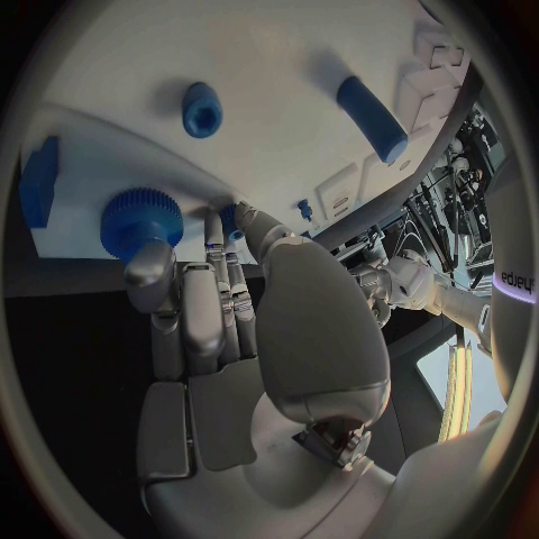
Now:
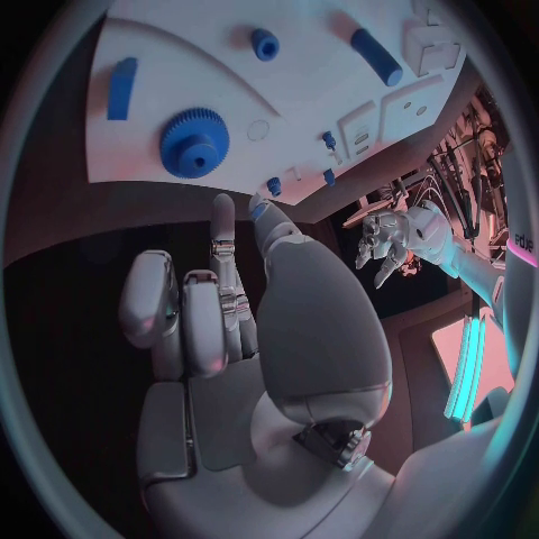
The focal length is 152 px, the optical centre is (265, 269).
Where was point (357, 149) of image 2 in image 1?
[336, 212]
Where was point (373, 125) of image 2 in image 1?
[353, 187]
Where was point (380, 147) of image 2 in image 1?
[358, 205]
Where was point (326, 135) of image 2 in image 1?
[301, 203]
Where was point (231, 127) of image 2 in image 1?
[186, 206]
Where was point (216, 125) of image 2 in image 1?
[161, 212]
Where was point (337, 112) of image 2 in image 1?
[314, 179]
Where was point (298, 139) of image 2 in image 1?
[269, 211]
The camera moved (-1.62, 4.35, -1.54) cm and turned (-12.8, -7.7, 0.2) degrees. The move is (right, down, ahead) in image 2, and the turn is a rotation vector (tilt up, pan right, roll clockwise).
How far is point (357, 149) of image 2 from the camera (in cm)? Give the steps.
Match in image 1: (336, 212)
Lens distortion: too large to triangulate
Depth ≈ 19.8 cm
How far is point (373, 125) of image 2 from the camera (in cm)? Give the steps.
Match in image 1: (353, 187)
Lens distortion: too large to triangulate
Depth ≈ 14.6 cm
